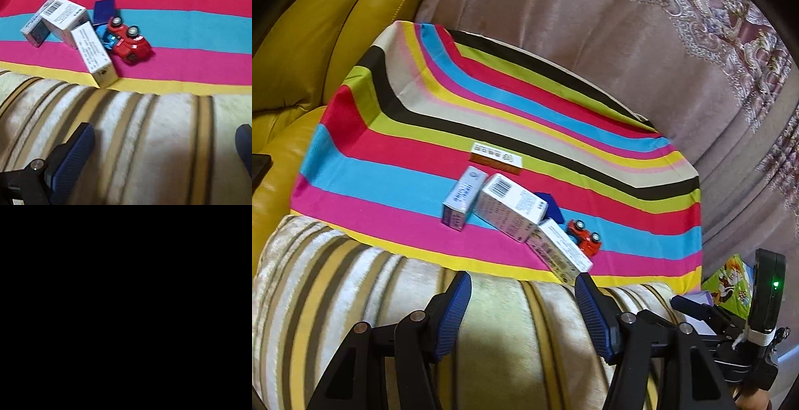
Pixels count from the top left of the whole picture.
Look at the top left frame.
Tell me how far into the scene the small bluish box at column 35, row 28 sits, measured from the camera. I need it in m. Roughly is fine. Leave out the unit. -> 0.24
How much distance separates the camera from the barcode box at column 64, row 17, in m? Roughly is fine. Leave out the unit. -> 0.21
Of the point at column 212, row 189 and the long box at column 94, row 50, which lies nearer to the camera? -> point at column 212, row 189
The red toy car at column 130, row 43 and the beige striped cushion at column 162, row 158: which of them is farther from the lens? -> red toy car
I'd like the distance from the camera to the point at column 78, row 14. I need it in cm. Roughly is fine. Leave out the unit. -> 21
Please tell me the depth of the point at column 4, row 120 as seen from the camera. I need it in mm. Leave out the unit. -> 147
